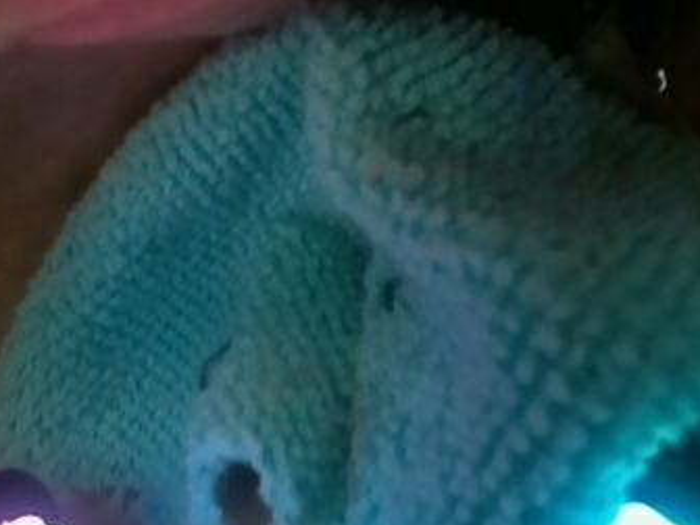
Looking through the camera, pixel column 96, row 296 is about 0.077 m away.
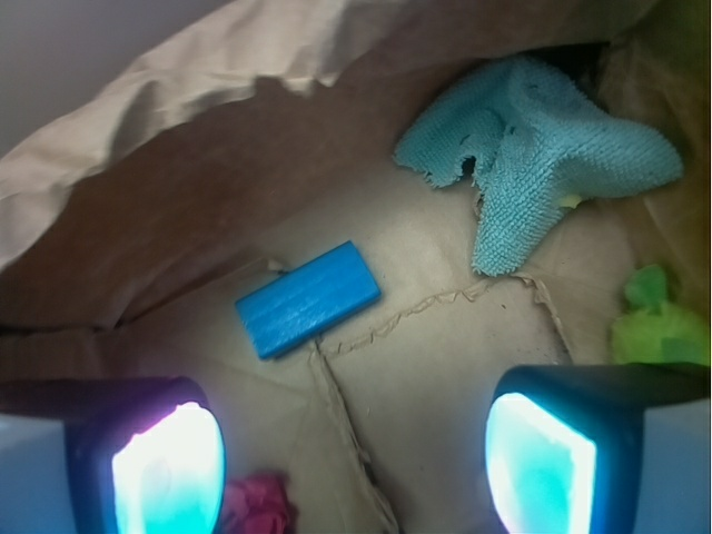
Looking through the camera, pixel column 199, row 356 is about 0.190 m away.
